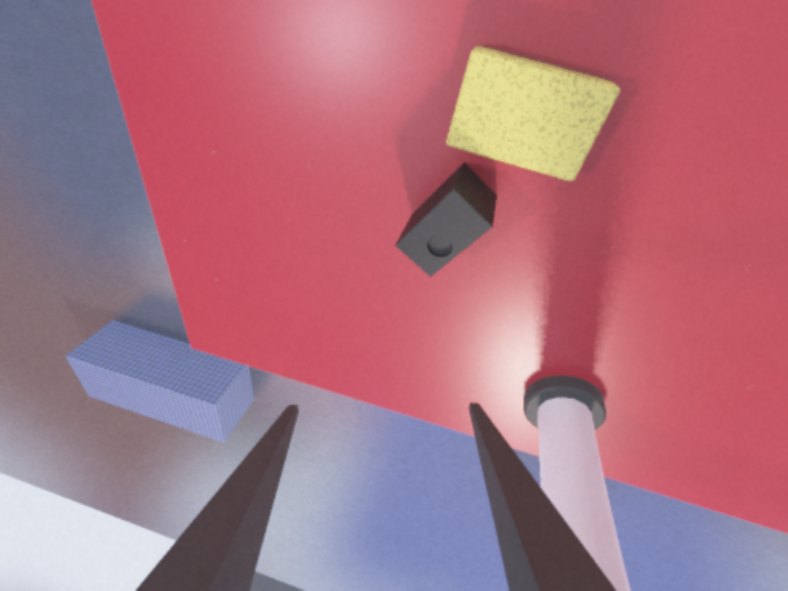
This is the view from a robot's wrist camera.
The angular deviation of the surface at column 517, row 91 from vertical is 90 degrees.
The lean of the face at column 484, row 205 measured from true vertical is 1 degree.
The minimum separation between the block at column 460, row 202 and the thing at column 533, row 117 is 0.018 m.
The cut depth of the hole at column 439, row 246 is 0.005 m.
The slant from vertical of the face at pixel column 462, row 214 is 90 degrees.
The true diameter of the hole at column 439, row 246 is 0.021 m.
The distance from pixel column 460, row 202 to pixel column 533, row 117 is 0.076 m.
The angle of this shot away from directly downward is 39 degrees.
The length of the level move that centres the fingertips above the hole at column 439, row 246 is 0.018 m.
